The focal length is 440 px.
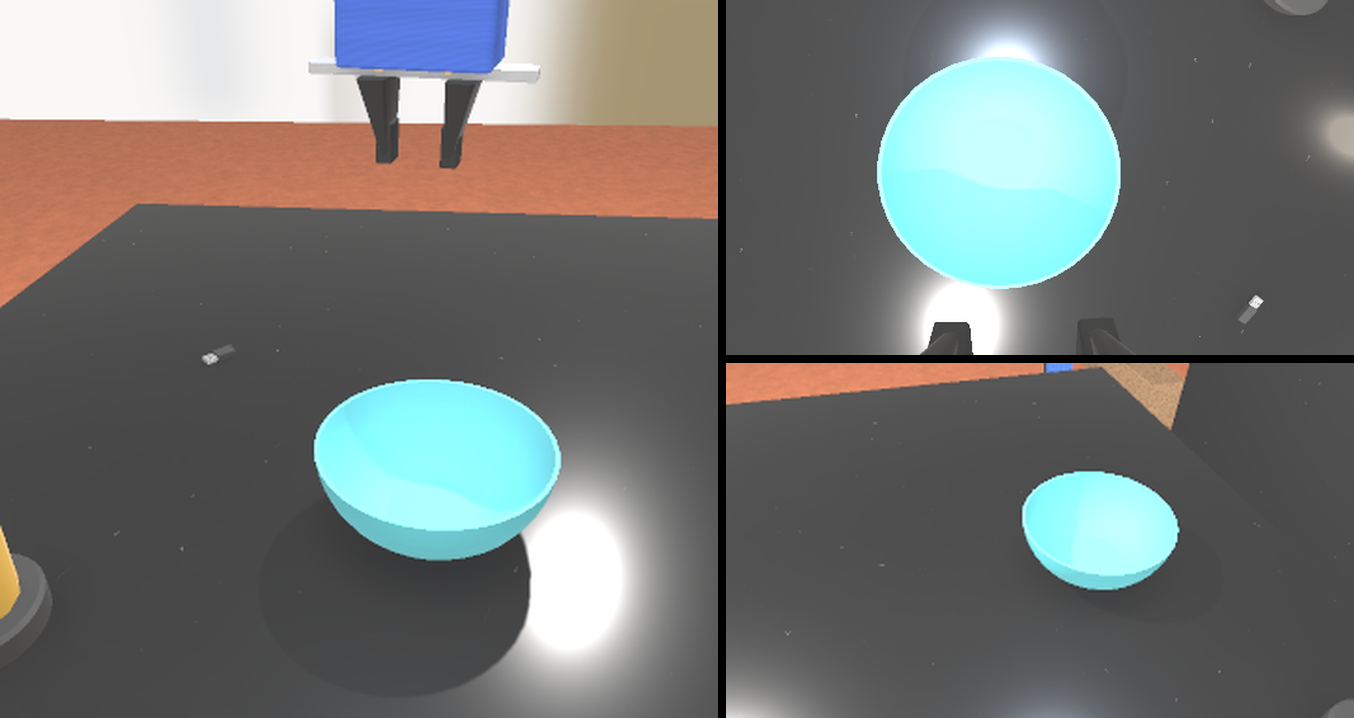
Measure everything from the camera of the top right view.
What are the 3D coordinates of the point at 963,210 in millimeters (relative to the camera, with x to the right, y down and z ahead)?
(-65, 28, 371)

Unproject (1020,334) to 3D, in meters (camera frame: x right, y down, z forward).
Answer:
(-0.018, 0.158, 0.429)

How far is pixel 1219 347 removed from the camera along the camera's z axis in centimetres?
45.5

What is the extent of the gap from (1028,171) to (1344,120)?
0.33 meters

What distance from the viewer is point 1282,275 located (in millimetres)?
432

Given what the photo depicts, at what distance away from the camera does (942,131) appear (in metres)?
0.35

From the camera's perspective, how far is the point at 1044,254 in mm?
354

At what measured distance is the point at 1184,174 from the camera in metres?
0.39

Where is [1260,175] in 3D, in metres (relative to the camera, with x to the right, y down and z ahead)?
(0.213, -0.002, 0.393)

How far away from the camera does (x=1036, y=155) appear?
1.211 feet

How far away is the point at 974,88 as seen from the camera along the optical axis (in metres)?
0.33

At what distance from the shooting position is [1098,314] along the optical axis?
42.7 cm

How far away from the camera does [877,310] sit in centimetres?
41.1
